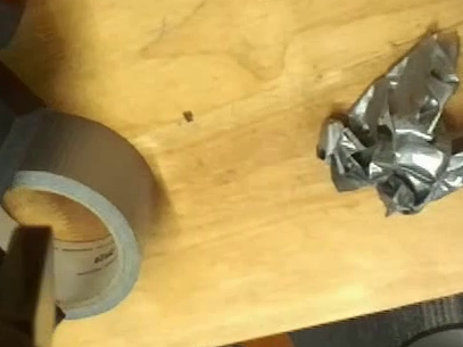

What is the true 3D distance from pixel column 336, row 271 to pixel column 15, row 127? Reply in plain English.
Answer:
~20.5 cm
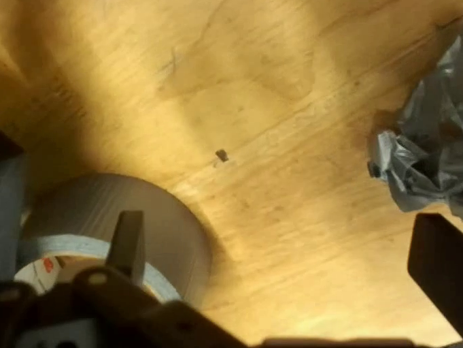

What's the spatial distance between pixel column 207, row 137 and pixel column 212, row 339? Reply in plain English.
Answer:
It comes to 14.0 cm.
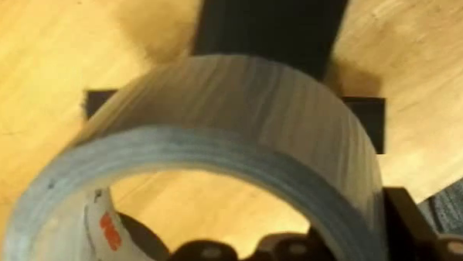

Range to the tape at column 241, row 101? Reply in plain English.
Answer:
The depth is 13.7 cm.
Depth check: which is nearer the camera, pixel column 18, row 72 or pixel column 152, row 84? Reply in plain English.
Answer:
Closer: pixel column 152, row 84
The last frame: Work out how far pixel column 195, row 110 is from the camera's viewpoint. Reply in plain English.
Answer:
Estimated at 13.0 cm.
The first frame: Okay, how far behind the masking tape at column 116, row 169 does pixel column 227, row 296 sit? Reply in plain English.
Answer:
About 7.6 cm further away.
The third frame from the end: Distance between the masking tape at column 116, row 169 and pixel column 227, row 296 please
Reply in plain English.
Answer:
Straight line: 11.6 cm.
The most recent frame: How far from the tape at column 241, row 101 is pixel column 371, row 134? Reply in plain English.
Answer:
Straight line: 24.5 cm.
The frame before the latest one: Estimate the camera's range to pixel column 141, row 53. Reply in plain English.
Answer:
Somewhere near 20.4 cm.
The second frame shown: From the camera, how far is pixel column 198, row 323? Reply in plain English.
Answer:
Depth: 9.3 cm.
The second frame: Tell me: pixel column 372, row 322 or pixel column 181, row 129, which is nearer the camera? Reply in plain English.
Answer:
Pixel column 181, row 129 sits closer.
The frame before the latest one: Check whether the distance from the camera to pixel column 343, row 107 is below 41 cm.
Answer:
yes
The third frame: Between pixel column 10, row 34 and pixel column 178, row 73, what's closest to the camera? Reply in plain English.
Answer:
Pixel column 178, row 73 is closest.
